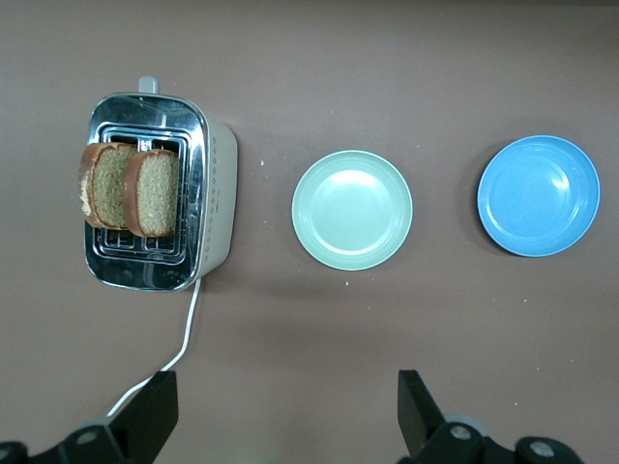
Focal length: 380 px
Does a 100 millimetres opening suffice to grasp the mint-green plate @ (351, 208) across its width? No
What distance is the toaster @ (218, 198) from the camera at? 530 millimetres
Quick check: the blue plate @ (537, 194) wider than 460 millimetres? No
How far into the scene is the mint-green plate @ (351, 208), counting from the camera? 640 millimetres
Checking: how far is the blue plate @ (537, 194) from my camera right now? 623 millimetres
